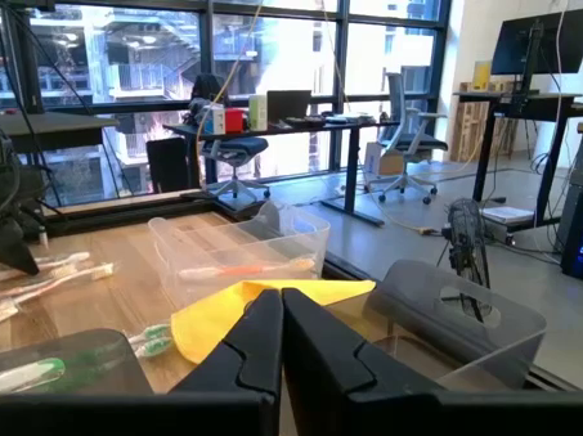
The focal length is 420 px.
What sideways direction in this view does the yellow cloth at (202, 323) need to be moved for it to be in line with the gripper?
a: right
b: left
a: right
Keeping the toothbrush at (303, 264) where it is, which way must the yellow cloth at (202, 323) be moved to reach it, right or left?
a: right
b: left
a: right
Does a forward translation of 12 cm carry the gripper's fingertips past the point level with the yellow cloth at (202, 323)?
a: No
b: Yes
a: No
